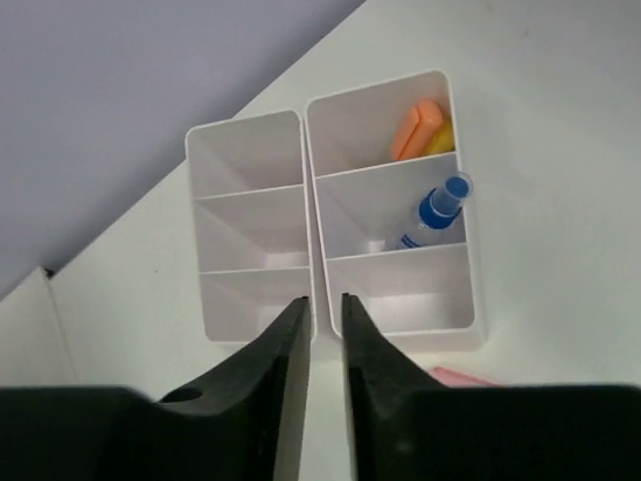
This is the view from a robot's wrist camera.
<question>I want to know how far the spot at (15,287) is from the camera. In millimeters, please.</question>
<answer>577 mm.</answer>
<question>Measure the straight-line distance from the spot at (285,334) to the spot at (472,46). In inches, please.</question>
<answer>16.5 in.</answer>
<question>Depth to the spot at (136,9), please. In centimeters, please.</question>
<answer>43.5 cm.</answer>
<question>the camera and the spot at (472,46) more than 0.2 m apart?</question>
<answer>Yes.</answer>
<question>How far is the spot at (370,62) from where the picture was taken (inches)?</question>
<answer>18.9 in.</answer>
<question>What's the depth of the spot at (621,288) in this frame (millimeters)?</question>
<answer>304 mm.</answer>
